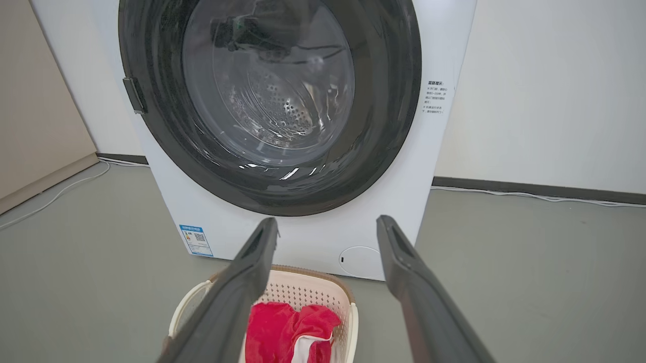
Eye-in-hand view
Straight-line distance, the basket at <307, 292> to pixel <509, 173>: 110.2 centimetres.
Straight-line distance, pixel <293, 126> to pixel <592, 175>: 134.6 centimetres.
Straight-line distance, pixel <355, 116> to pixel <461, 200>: 80.1 centimetres.
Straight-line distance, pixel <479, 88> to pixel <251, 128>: 90.6 centimetres.
